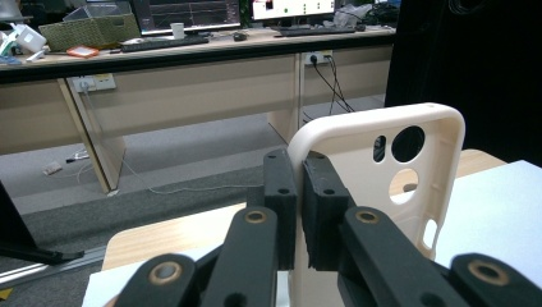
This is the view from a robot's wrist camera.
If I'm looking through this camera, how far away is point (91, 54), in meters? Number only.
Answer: 1.21
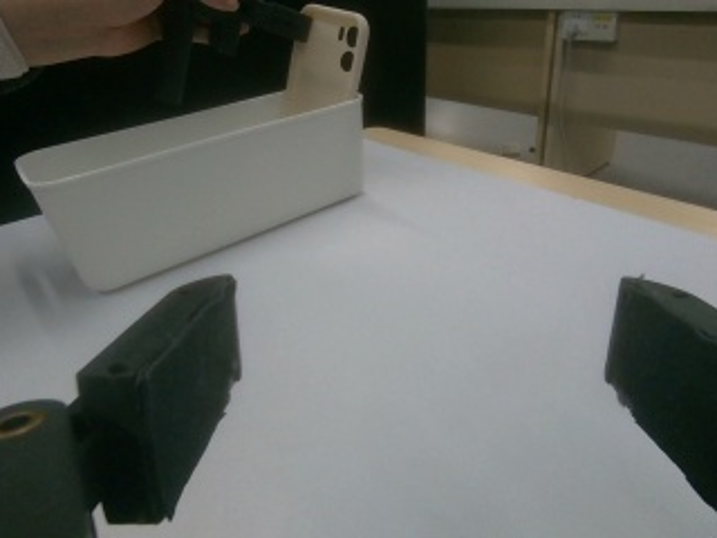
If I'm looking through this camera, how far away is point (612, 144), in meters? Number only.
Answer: 2.09
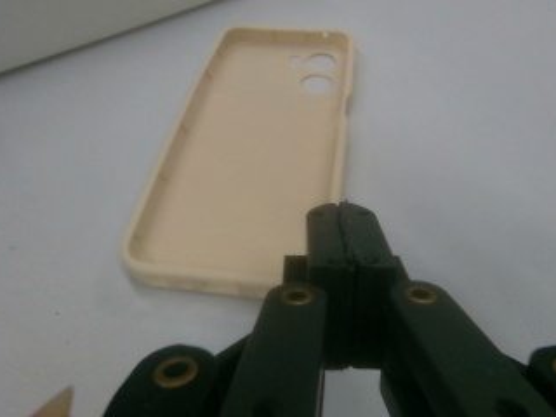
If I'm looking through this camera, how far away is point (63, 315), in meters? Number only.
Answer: 0.14
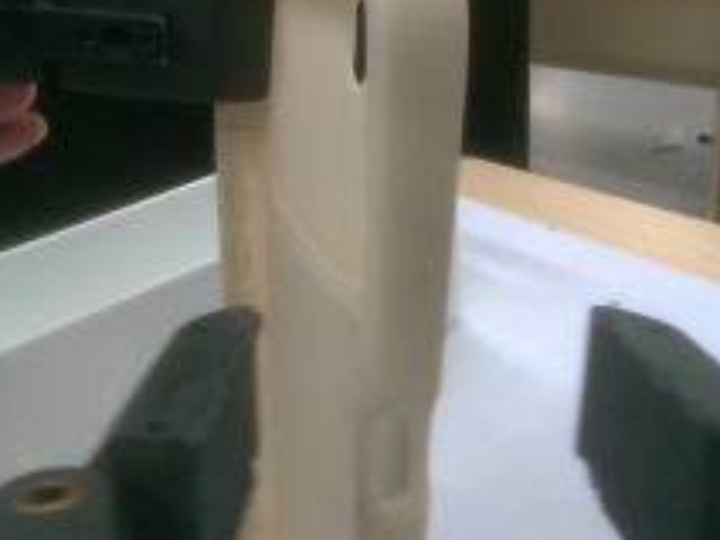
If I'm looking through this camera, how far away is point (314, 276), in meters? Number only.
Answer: 0.14
